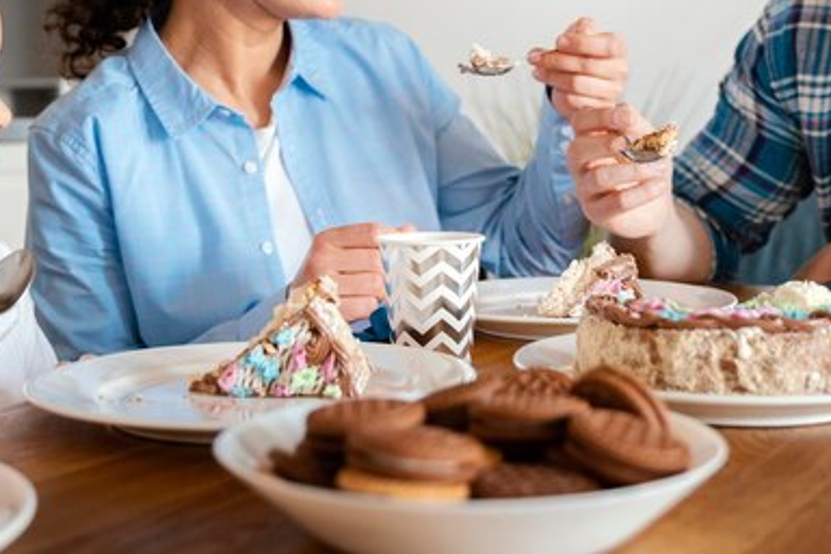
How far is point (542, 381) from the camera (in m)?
0.702
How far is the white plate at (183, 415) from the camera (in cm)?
98.2
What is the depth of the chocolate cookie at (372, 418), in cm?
64.0
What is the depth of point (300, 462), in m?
0.646
